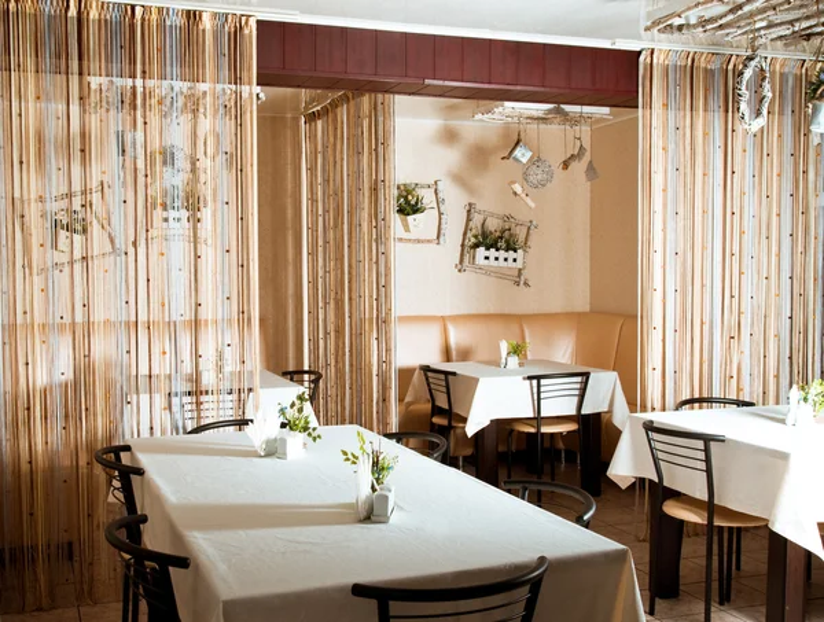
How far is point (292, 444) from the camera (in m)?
3.811
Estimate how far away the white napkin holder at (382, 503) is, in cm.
286.7
